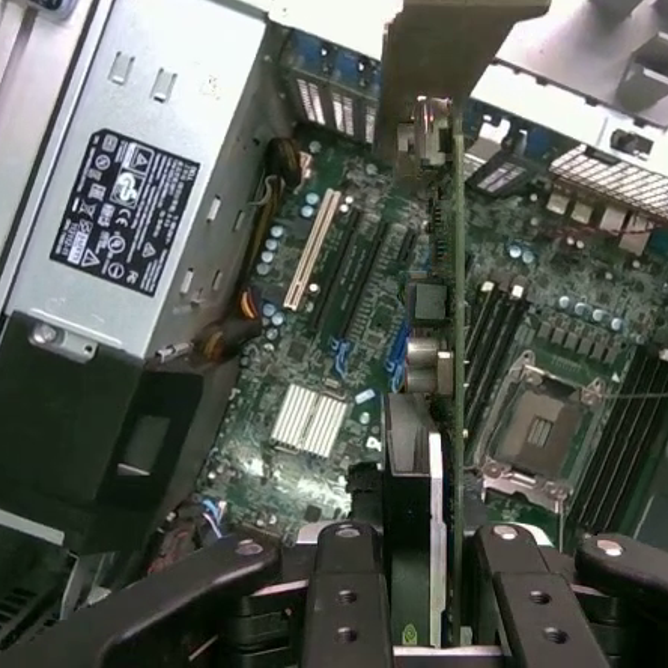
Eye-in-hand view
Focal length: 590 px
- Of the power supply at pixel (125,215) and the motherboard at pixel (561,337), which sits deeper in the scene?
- the motherboard
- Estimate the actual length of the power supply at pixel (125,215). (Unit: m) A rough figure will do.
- 0.16 m
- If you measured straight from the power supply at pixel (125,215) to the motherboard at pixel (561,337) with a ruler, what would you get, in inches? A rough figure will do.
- 12 in
